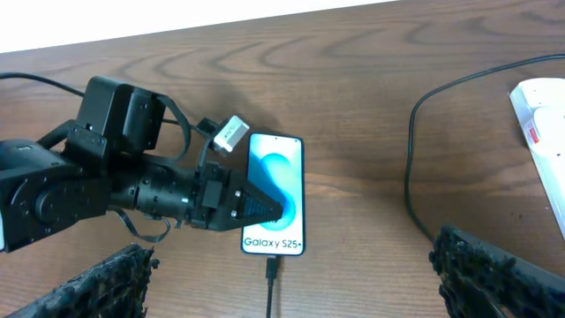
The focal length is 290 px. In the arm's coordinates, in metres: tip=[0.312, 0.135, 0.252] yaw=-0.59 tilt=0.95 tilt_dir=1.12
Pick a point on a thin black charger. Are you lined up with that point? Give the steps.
Thin black charger: pixel (271, 270)
Going straight down, the gripper lands at: (324, 300)
Gap right in the picture ≈ -0.060 m
Gap up in the picture ≈ 0.032 m
Picture right, in the arm's axes = (cos(yaw), sin(yaw)) = (cos(-0.59), sin(-0.59)) = (0.831, -0.556)
Picture up, in the arm's axes = (-sin(yaw), cos(yaw)) = (0.556, 0.831)
Move = gap right × picture right + gap up × picture up = -0.060 × (0.831, -0.556) + 0.032 × (0.556, 0.831) = (-0.032, 0.060) m
Target = tip + move = (0.312, 0.135) + (-0.032, 0.060) = (0.280, 0.195) m
Length of the move = √((-0.032)² + 0.060²) = 0.068 m
Lined up (within 0.02 m)? 0.068 ≥ 0.02, so no
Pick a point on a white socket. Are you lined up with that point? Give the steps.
White socket: pixel (539, 105)
Going straight down, the gripper lands at: (324, 300)
Gap right in the picture ≈ 0.268 m
Gap up in the picture ≈ 0.204 m
Picture right, in the arm's axes = (cos(yaw), sin(yaw)) = (cos(-0.59), sin(-0.59)) = (0.831, -0.556)
Picture up, in the arm's axes = (-sin(yaw), cos(yaw)) = (0.556, 0.831)
Move = gap right × picture right + gap up × picture up = 0.268 × (0.831, -0.556) + 0.204 × (0.556, 0.831) = (0.336, 0.021) m
Target = tip + move = (0.312, 0.135) + (0.336, 0.021) = (0.648, 0.156) m
Length of the move = √(0.336² + 0.021²) = 0.337 m
Lined up (within 0.02 m)? 0.337 ≥ 0.02, so no
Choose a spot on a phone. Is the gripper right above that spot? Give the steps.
Phone: pixel (282, 172)
Going straight down, the gripper lands at: (324, 300)
Gap right in the picture ≈ -0.045 m
Gap up in the picture ≈ 0.154 m
Picture right, in the arm's axes = (cos(yaw), sin(yaw)) = (cos(-0.59), sin(-0.59)) = (0.831, -0.556)
Picture up, in the arm's axes = (-sin(yaw), cos(yaw)) = (0.556, 0.831)
Move = gap right × picture right + gap up × picture up = -0.045 × (0.831, -0.556) + 0.154 × (0.556, 0.831) = (0.048, 0.153) m
Target = tip + move = (0.312, 0.135) + (0.048, 0.153) = (0.360, 0.288) m
Length of the move = √(0.048² + 0.153²) = 0.160 m
Lined up (within 0.02 m)? 0.160 ≥ 0.02, so no
